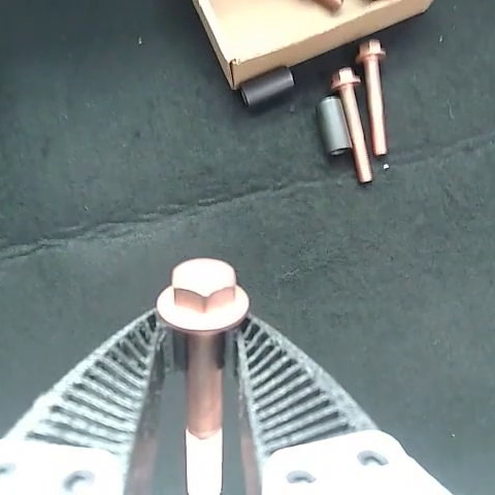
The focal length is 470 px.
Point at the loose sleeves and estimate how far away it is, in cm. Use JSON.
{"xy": [333, 123], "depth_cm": 31.2}
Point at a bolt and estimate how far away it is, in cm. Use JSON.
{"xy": [202, 295], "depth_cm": 11.2}
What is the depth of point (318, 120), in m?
0.32
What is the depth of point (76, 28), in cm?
33.6
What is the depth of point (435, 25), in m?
0.33
